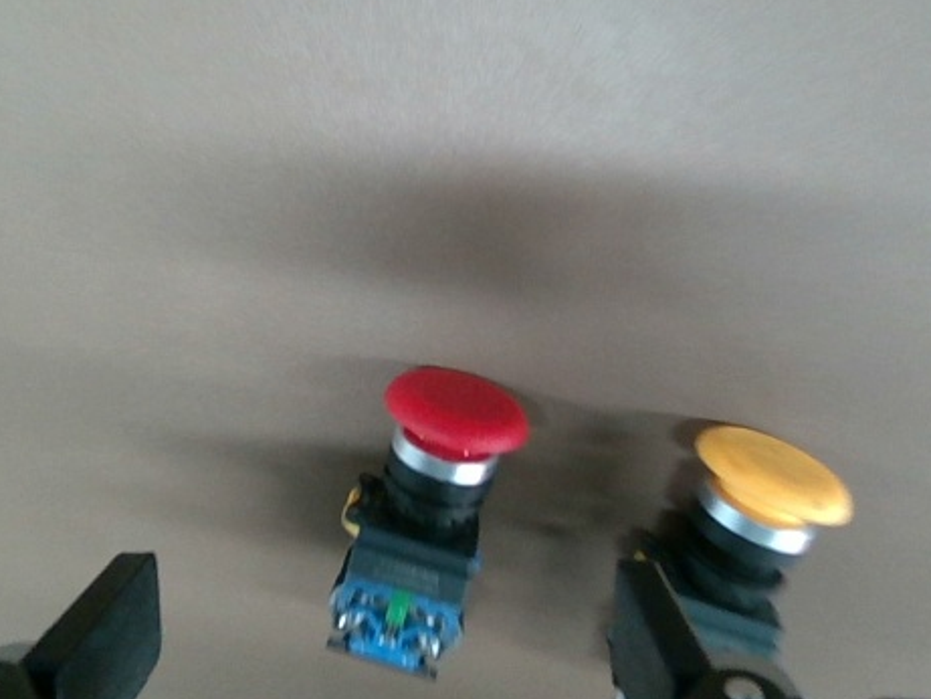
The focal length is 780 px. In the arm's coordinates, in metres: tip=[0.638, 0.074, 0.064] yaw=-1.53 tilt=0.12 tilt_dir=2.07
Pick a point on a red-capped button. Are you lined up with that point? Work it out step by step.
Red-capped button: at (451, 413)
Spot straight below the gripper: (419, 493)
Error right in the picture ~ 0.009 m
Error up in the picture ~ 0.021 m
Picture right, in the arm's axes = (cos(yaw), sin(yaw)) = (cos(-1.53), sin(-1.53)) = (0.041, -0.999)
Picture up, in the arm's axes = (-sin(yaw), cos(yaw)) = (0.999, 0.041)
Move = error right * picture right + error up * picture up = 0.009 * (0.041, -0.999) + 0.021 * (0.999, 0.041) = (0.021, -0.008) m
Target = tip + move = (0.638, 0.074) + (0.021, -0.008) = (0.659, 0.066) m
Distance to move = sqrt(0.021**2 + (-0.008)**2) = 0.022 m
Lined up (within 0.02 m)? 0.022 >= 0.02, so no
